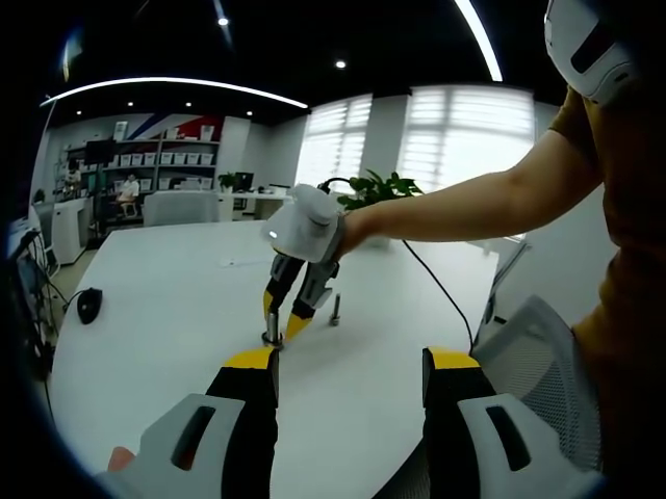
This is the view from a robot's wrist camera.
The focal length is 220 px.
I need to know which is nearer the camera, the spot at (210, 355) or the spot at (259, 273). -> The spot at (210, 355) is closer to the camera.
How far is the spot at (485, 93) beyond the spot at (319, 297) as seen from the camera? Answer in inches. -> My estimate is 49 inches.
Say the depth of the spot at (366, 157). Answer in inches. -> The depth is 106 inches.
What distance separates the spot at (424, 125) from the camera? Answer in inches. -> The spot at (424, 125) sits about 83 inches away.
